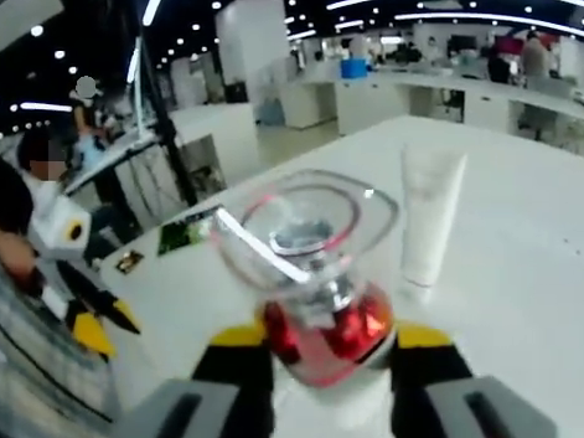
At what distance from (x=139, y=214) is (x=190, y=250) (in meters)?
1.651

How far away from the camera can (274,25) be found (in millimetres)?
3679

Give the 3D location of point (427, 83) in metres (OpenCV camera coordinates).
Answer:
(1.219, -1.268, 1.934)

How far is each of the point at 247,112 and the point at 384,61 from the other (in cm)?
424.1

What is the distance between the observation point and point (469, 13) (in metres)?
3.088

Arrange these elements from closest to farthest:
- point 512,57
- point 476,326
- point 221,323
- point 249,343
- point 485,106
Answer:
point 249,343 < point 476,326 < point 221,323 < point 485,106 < point 512,57

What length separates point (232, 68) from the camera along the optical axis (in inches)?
161.06

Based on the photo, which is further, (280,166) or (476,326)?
(280,166)

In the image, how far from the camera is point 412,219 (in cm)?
21.4

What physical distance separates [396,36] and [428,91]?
3.457 meters

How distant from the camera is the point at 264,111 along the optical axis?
414.8 centimetres

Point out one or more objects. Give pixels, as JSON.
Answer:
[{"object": "bench", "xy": [557, 271]}, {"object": "clear jar", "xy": [316, 271]}]

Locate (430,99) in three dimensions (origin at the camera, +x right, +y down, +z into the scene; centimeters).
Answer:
(158.1, -140.0, 247.7)

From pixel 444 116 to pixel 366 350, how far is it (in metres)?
3.457

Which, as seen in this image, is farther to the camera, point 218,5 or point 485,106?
point 218,5

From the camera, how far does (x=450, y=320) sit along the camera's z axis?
0.228 meters

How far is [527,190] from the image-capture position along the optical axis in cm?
36.7

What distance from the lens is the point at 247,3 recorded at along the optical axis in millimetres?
3258
